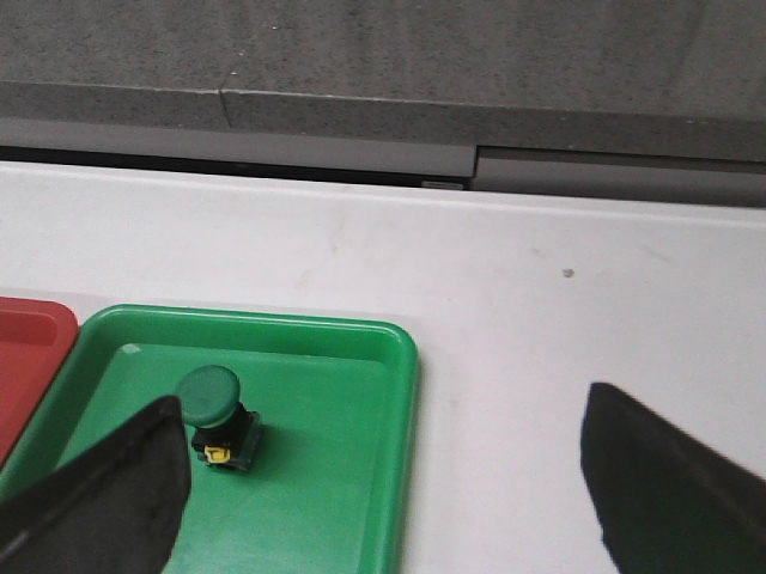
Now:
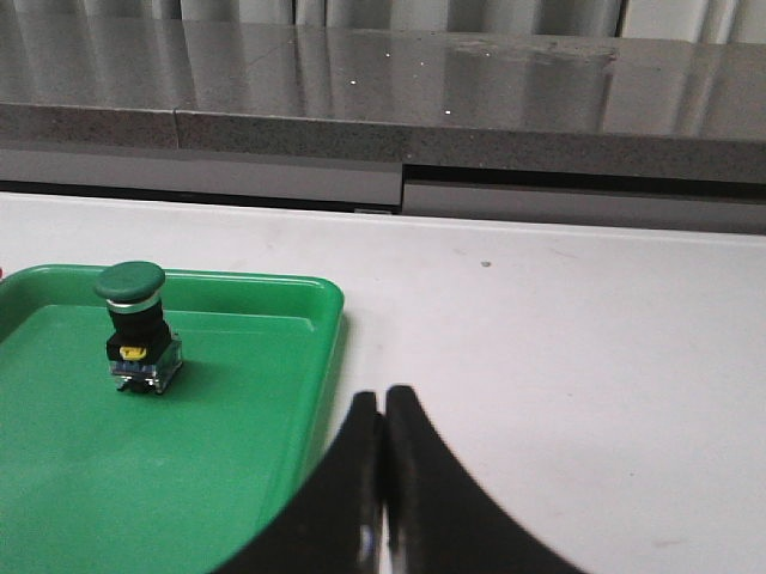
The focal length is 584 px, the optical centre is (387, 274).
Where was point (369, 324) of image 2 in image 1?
[444, 369]
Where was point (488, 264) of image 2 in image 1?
[571, 274]
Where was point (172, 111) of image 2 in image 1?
[218, 91]
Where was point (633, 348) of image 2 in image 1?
[729, 408]
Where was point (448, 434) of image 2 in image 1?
[529, 532]
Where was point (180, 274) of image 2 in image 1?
[249, 317]
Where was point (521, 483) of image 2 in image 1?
out of view
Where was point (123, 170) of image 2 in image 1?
[173, 142]
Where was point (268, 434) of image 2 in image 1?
[353, 526]
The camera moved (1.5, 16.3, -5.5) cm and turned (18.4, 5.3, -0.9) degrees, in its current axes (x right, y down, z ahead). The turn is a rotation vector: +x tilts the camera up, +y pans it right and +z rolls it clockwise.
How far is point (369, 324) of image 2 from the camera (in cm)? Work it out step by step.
Same point in image 1: (444, 369)
Lens distortion: small
Without the rotation = (444, 369) rotated by (-18.4, -5.3, 0.9) degrees = (389, 579)
Disparity in y = 579 - 324 = 255 px
Pixels from centre = 579 - 274 = 305 px
Depth = (focal length · move down - pixels from centre · move ahead) / disparity = (584 · 16.3 - 305 · (-5.5)) / 255 = (9519.2 - (-1677.5)) / 255 = 11196.7 / 255 = 43.9 cm
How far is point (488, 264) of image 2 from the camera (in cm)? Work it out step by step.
Same point in image 1: (571, 274)
Lens distortion: small
Without the rotation = (571, 274) rotated by (-18.4, -5.3, 0.9) degrees = (519, 469)
Disparity in y = 469 - 264 = 205 px
Pixels from centre = 469 - 274 = 195 px
Depth = (focal length · move down - pixels from centre · move ahead) / disparity = (584 · 16.3 - 195 · (-5.5)) / 205 = (9519.2 - (-1072.5)) / 205 = 10591.7 / 205 = 51.7 cm
